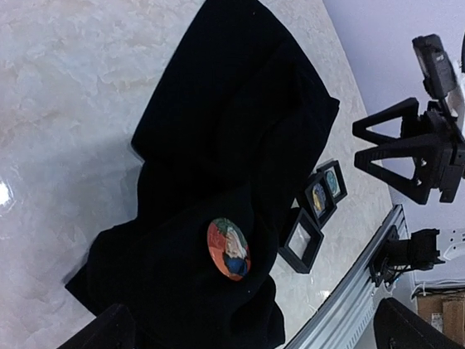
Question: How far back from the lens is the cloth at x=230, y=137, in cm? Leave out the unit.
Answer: 32.9

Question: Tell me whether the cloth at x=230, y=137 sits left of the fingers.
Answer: Yes

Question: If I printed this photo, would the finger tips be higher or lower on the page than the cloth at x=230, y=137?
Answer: Lower

